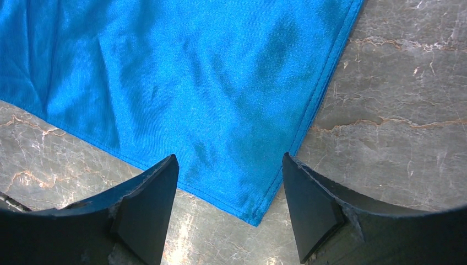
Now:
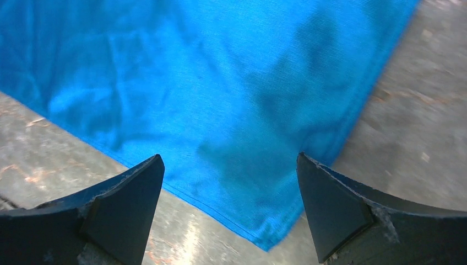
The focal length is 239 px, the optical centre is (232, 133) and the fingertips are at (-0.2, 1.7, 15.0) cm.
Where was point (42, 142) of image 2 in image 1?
[57, 150]
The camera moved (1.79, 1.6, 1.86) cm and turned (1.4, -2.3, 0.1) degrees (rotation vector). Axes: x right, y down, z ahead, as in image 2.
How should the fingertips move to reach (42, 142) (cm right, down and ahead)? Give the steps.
Match in image 1: (57, 150)
Lens distortion: small
With the camera's turn undone = (57, 150) rotated by (-1.4, 2.3, -0.1) degrees = (71, 156)
Shift in x = 71 - 42 = 29 px
Pixels from centre = 71 - 232 = -161 px
Depth = (focal length * move right - pixels from centre * move ahead) / shift = (239 * 1.79 - (-161) * 1.86) / 29 = (427.81 - (-299.46)) / 29 = 727.27 / 29 = 25.1 cm
Right of the camera ~ -20.2 cm
Down from the camera ~ 1.0 cm
Offset = (right, down, depth) - fingertips = (-20.2, 1.0, 25.1) - (-0.2, 1.7, 15.0) = (-20.0, -0.7, 10.1) cm
Between the fingers? no
